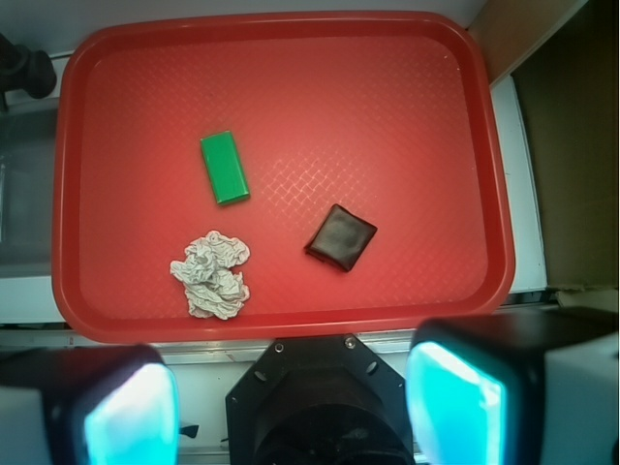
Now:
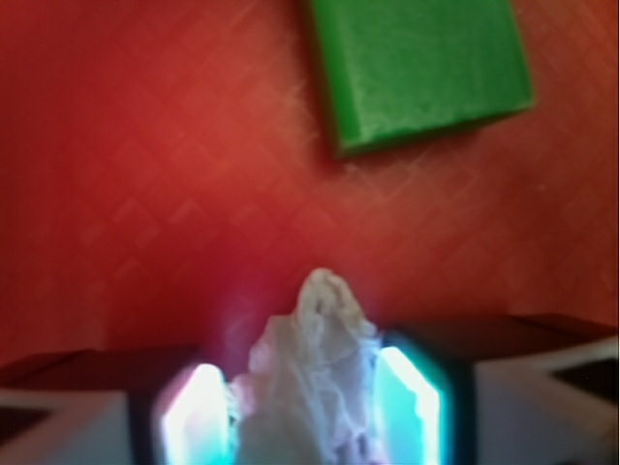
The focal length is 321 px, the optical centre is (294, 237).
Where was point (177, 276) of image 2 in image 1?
[182, 238]
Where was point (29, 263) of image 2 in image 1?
[143, 239]
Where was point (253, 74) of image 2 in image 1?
[197, 192]
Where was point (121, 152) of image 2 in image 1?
[168, 211]
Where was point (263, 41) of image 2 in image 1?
[198, 185]
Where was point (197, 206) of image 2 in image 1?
[186, 221]
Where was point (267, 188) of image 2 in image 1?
[202, 216]
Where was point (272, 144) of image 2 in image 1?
[202, 207]
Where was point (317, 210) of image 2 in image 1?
[213, 220]
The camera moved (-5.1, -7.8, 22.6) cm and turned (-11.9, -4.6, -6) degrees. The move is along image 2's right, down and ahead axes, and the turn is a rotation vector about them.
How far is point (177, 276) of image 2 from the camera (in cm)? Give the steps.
In image 1: (182, 238)
Lens distortion: small
Without the rotation = (182, 238) rotated by (11.9, 4.6, 6) degrees = (212, 161)
Parallax in y = 161 - 276 = -115 px
Pixels from centre = 161 - 237 = -76 px
Depth = (focal length × move down - pixels from centre × move ahead) / parallax = (321 × (-7.8) - (-76) × 22.6) / (-115) = (-2503.8 - (-1717.6)) / (-115) = -786.2 / (-115) = 6.8 cm
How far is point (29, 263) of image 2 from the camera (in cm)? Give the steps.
In image 1: (143, 239)
Lens distortion: too large to triangulate
Estimated depth ≈ 6.9 cm
